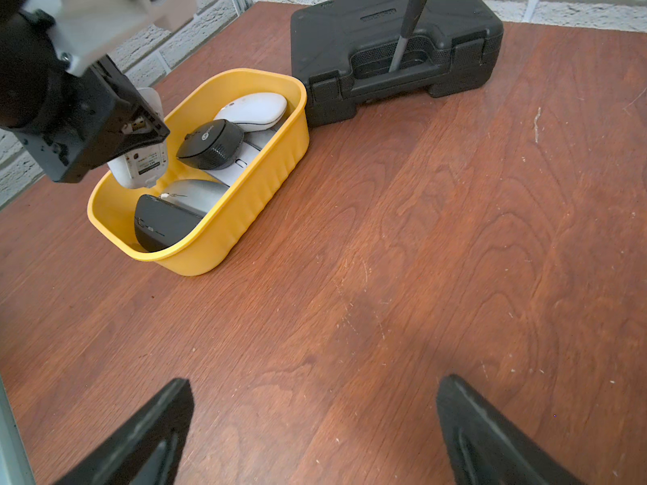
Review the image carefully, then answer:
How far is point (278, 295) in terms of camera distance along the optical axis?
25.4 cm

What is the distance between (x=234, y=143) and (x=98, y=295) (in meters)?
0.218

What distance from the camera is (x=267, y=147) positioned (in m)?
0.263

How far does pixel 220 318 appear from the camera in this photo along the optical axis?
254 millimetres

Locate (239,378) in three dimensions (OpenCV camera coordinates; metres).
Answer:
(-0.070, 0.105, 0.226)

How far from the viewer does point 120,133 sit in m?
0.188

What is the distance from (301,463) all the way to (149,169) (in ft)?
0.839

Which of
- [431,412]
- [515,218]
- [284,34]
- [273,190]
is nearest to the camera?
[431,412]

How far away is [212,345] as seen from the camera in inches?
9.58

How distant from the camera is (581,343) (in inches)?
7.83

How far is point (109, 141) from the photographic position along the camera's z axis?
0.185 metres

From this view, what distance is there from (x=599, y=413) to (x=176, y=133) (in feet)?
1.505

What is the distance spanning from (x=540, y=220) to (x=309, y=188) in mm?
221

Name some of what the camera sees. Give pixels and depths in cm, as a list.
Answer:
- storage box (261, 180): 27.9 cm
- mouse (140, 166): 23.3 cm
- black case (326, 45): 33.9 cm

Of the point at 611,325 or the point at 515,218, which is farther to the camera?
the point at 515,218

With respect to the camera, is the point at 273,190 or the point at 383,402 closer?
the point at 383,402

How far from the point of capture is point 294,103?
1.048 feet

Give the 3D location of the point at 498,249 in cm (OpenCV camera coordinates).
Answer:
(15.2, 0.6, 23.9)
